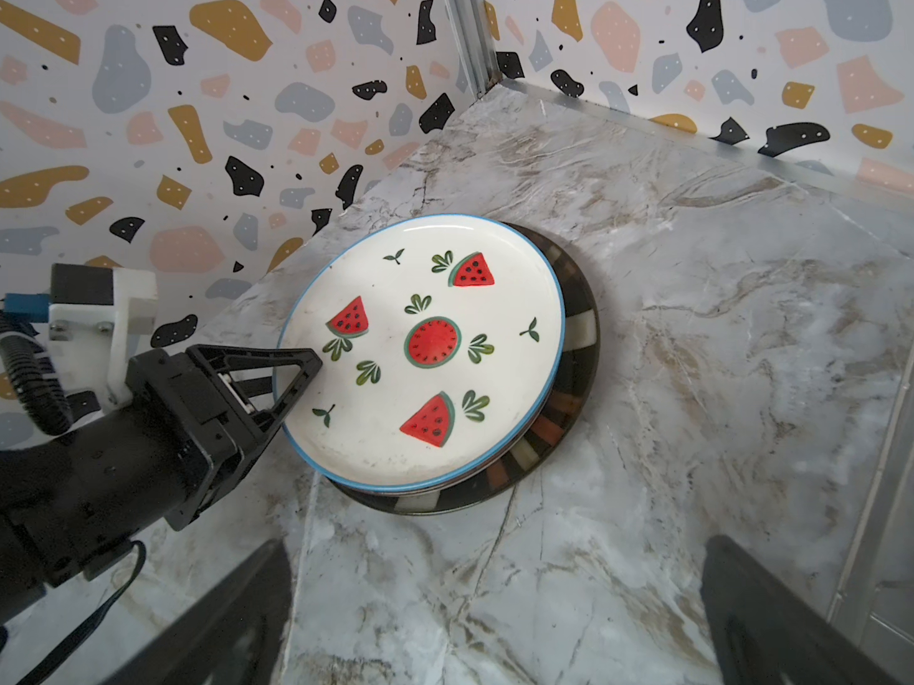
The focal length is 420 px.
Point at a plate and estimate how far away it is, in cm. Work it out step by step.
Position in the image: (429, 317)
Edge pixels: (324, 360), (561, 344)
Size in pixels = √((561 - 324)² + (360 - 344)²) = 238 px
Actual size ≈ 17.0 cm
Depth = focal length · actual size / size in pixels = 420 · 17.0 / 238 = 30.0 cm
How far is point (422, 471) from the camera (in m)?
0.25
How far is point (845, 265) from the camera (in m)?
0.29
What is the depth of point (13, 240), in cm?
35.1
